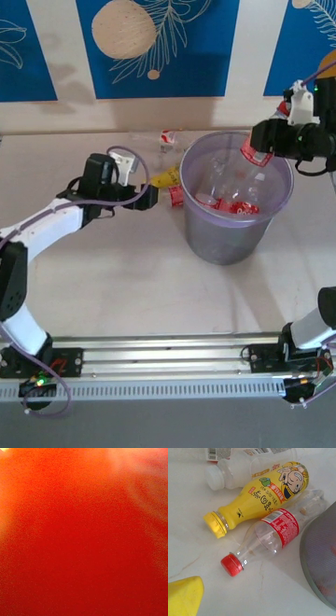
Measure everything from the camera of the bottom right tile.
Is the gripper lined up with the red-capped bottle near (x=273, y=533) to within 0.009 meters?
A: Yes
B: No
Answer:
B
Aligning with the yellow bottle near (x=263, y=497). Lateral correction? Vertical correction?
A: left by 0.008 meters, then down by 0.026 meters
B: left by 0.008 meters, then up by 0.026 meters
Answer:
B
pointing at the white-capped bottle near (x=242, y=469): required horizontal and vertical move
A: right by 0.046 meters, then down by 0.067 meters
B: left by 0.046 meters, then down by 0.067 meters
C: right by 0.046 meters, then up by 0.067 meters
D: left by 0.046 meters, then up by 0.067 meters
Answer:
D
Tell me how far into the scene the white-capped bottle near (x=242, y=469) sits, measured from the camera.
A: 0.239 meters
B: 0.152 meters
Answer:
A
how far forward must the claw go to be level with the yellow bottle near (x=263, y=497)
A: 0.221 meters
B: 0.112 meters
C: 0.312 meters
D: 0.157 meters
Answer:
D
Distance from the jaw tips to the red-capped bottle near (x=273, y=533) along the approach axis?
A: 0.205 meters
B: 0.369 meters
C: 0.114 meters
Answer:
C
